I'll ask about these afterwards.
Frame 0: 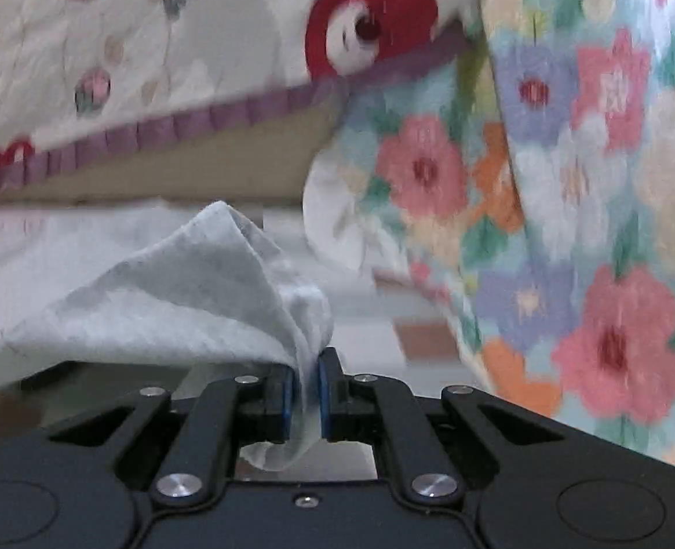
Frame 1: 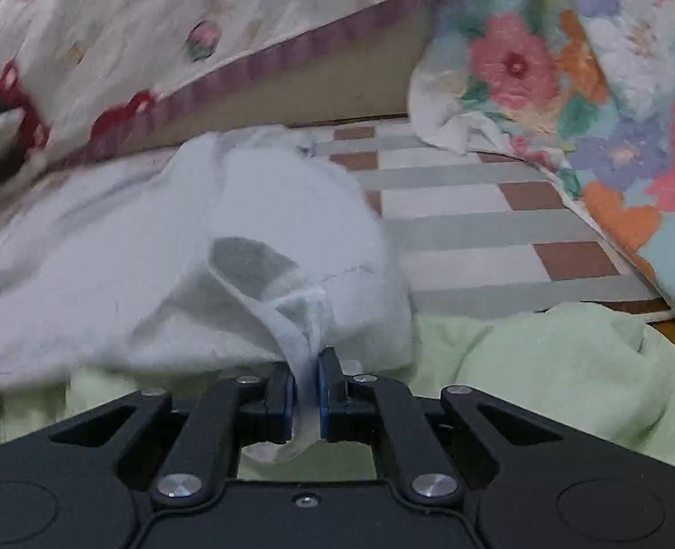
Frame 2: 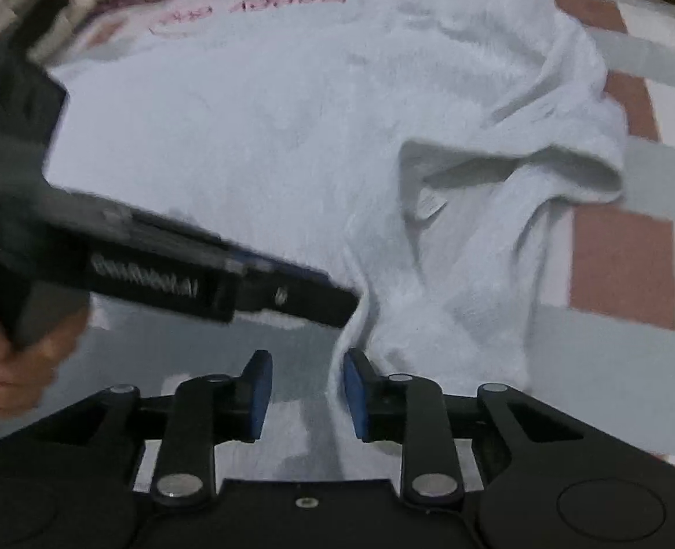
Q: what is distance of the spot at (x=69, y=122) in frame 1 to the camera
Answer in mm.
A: Depth: 742mm.
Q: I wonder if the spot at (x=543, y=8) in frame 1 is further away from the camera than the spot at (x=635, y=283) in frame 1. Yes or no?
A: yes
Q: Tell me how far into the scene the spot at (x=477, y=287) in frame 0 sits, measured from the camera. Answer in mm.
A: Roughly 446mm from the viewpoint.
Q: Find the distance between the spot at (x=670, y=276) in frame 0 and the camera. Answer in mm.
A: 295mm.
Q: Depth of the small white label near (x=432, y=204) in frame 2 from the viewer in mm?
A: Depth: 231mm.
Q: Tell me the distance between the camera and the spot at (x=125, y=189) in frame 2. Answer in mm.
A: 299mm, roughly.
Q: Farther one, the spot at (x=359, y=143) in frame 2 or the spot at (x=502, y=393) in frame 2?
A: It would be the spot at (x=359, y=143) in frame 2.
